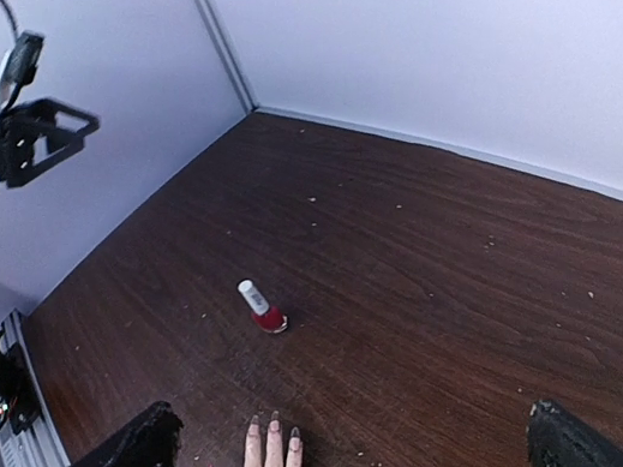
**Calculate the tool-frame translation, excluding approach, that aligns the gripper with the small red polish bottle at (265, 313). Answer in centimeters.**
left by 9.3, down by 18.9

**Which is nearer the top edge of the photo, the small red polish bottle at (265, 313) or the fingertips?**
the small red polish bottle at (265, 313)

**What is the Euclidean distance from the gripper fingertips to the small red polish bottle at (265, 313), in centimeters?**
36.2

